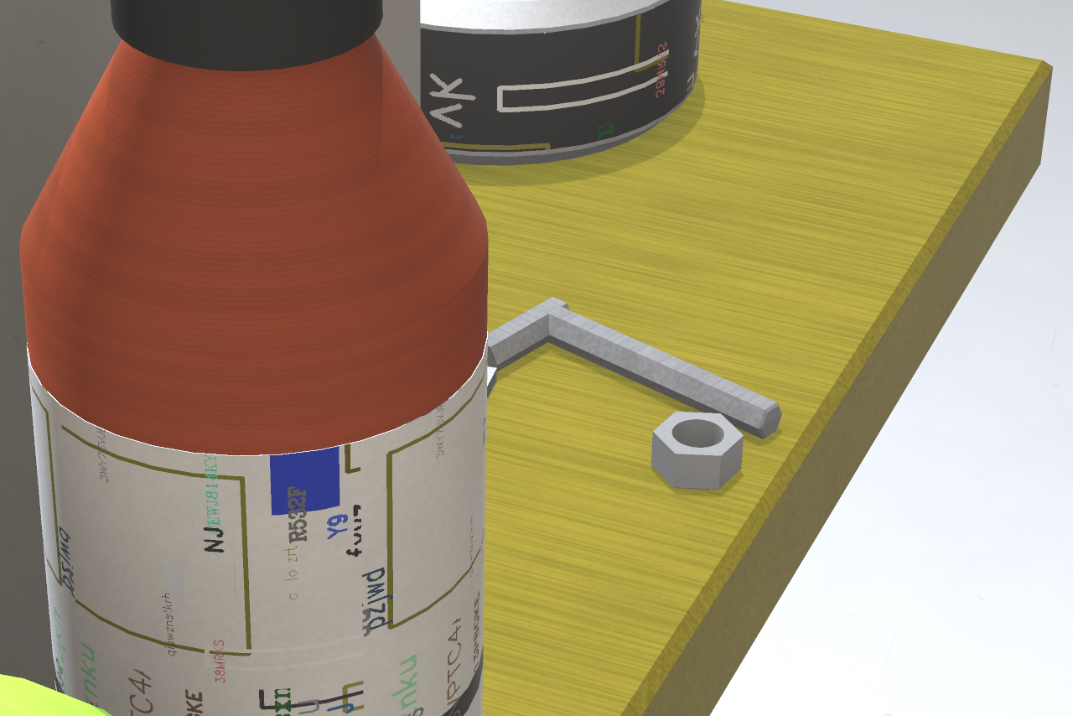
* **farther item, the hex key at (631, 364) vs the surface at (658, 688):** The hex key at (631, 364)
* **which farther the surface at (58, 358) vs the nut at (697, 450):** The nut at (697, 450)
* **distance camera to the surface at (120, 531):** 12 inches
